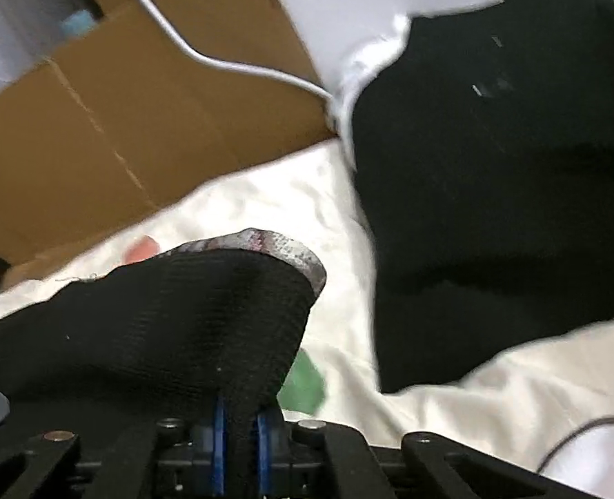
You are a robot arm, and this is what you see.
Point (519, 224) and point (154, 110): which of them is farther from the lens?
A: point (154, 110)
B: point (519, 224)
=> A
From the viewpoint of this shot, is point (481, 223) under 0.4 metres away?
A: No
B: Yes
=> B
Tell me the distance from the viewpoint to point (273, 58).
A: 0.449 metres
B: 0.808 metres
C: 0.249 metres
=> A
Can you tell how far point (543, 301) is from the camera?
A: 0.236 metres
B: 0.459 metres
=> A
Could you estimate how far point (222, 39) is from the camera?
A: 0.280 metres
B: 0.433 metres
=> B
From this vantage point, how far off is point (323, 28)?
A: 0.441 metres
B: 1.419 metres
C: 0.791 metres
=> A
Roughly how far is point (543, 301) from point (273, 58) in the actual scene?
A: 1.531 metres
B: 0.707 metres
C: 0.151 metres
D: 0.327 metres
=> D
